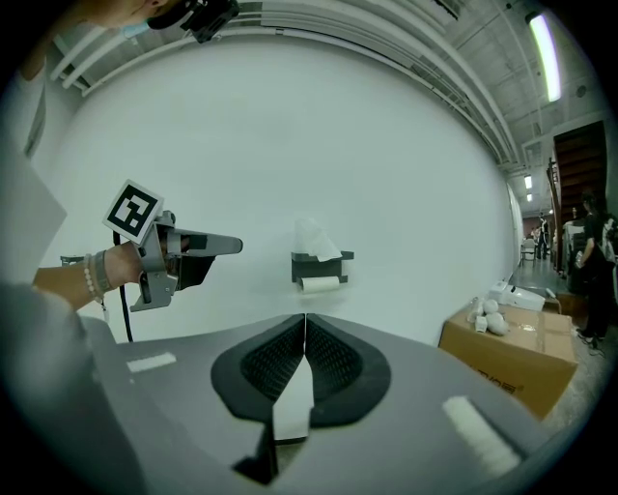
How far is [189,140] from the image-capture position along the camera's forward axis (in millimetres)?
364

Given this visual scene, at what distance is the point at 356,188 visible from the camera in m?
0.51

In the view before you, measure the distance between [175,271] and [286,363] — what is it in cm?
20.0

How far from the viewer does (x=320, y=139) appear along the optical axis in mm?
479

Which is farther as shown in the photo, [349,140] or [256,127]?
[349,140]

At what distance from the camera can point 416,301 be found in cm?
57.2

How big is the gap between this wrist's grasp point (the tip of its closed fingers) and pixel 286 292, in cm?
35.6

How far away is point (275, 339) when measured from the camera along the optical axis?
0.07 metres

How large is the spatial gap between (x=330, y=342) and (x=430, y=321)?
901mm

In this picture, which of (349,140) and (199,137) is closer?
(199,137)

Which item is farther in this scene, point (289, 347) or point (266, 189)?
point (266, 189)

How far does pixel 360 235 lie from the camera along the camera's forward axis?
1.661ft

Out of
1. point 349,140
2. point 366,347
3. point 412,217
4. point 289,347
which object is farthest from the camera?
point 412,217

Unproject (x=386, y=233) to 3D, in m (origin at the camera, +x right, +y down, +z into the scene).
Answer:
(0.303, -0.045, 0.534)

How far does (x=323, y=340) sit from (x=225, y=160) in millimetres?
543

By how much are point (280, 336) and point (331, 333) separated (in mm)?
30

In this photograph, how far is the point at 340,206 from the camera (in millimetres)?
491

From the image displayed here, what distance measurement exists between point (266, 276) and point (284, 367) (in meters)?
0.37

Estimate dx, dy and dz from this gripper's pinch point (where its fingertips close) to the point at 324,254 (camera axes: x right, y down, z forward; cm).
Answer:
(4.6, -2.9, 25.7)

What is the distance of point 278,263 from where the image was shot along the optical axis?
441 millimetres

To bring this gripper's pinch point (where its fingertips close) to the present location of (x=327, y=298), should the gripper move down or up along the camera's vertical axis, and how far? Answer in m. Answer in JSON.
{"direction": "down", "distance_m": 0.126}

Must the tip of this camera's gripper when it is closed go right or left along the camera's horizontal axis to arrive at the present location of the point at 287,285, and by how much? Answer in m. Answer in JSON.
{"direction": "left", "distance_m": 0.063}

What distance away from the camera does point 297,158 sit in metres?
0.46

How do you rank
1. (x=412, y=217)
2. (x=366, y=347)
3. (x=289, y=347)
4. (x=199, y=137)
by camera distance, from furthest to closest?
1. (x=412, y=217)
2. (x=199, y=137)
3. (x=289, y=347)
4. (x=366, y=347)

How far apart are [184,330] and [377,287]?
2.309 feet

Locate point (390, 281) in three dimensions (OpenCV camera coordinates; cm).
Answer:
(32.6, 14.8, 53.4)

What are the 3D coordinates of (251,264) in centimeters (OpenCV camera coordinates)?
(-17.5, 5.9, 42.1)
